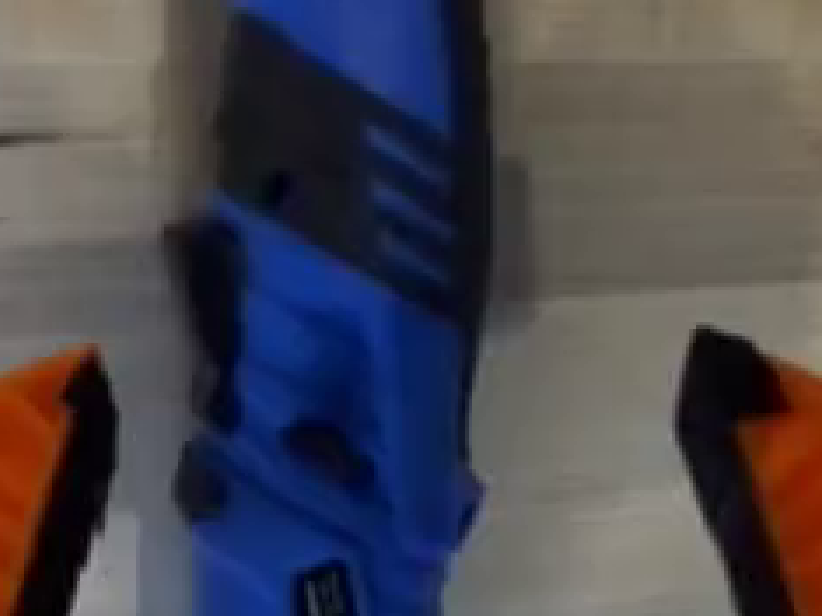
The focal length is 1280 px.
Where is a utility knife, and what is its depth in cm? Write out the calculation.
Position in the image: (320, 337)
Edges: (198, 347), (478, 353)
Size in the image = sqrt((478 - 198)^2 + (353 - 347)^2) = 280 px
Actual size: about 4.8 cm
Depth = focal length * actual size / size in the image = 1280 * 4.8 / 280 = 21.9 cm
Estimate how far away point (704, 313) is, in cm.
27.7
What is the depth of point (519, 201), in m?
0.255
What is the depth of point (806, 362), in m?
0.290
